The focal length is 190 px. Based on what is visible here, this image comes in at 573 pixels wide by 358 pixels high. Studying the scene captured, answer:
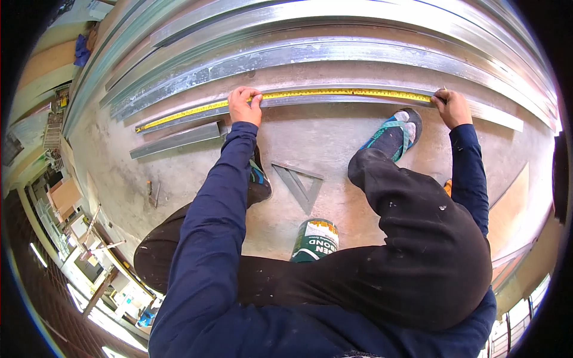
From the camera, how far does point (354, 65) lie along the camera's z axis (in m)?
0.408

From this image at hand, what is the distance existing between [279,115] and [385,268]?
0.467 meters

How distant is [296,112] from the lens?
0.501m

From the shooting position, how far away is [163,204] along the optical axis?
884 mm

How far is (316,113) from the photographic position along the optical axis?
49.3 centimetres

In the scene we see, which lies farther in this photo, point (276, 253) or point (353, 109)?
point (276, 253)

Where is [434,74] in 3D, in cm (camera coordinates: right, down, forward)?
(43.0, -30.0, 33.6)

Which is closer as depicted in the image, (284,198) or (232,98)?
(232,98)

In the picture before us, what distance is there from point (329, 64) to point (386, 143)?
26.4 cm

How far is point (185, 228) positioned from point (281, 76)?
1.478 ft

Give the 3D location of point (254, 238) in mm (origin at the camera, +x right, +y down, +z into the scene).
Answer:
(-141, 274, 800)

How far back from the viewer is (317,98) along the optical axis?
43.5 centimetres

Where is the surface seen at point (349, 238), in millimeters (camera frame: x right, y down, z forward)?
(262, 251, 697)

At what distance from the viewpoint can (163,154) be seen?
688 mm

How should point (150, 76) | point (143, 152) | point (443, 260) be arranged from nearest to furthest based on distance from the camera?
point (443, 260) → point (150, 76) → point (143, 152)

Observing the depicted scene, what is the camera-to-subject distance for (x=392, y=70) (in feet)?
1.246

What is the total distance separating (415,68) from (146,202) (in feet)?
4.749

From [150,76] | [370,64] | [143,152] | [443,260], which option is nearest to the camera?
[443,260]

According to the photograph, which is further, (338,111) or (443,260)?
(338,111)

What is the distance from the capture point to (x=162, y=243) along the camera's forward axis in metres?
0.353

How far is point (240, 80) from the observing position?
0.489 m

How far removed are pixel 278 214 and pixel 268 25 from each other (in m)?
0.641

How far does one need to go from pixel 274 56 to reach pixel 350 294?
1.741ft
